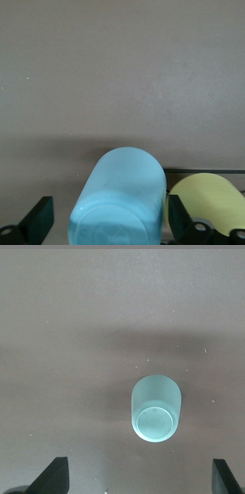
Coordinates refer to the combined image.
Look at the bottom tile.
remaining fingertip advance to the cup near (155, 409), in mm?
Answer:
127
